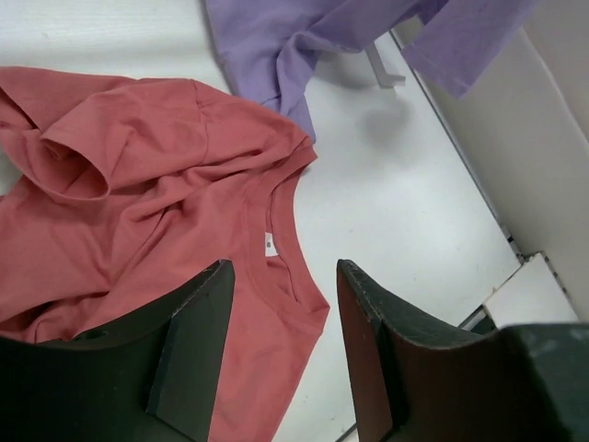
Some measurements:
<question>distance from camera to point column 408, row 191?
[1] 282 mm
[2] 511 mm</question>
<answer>2</answer>
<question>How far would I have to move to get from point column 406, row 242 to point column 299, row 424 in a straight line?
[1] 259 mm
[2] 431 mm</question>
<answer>1</answer>
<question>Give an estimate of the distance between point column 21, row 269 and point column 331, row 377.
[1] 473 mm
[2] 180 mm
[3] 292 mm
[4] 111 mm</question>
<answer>3</answer>
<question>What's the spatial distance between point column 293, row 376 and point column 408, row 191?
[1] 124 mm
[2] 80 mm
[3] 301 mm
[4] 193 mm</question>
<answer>3</answer>
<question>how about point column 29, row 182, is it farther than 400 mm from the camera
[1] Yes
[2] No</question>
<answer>2</answer>
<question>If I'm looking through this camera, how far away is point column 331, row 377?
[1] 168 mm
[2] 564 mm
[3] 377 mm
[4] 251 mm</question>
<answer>3</answer>
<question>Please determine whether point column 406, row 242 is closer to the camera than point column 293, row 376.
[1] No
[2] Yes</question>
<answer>1</answer>
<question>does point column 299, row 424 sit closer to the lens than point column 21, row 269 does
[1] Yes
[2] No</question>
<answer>2</answer>
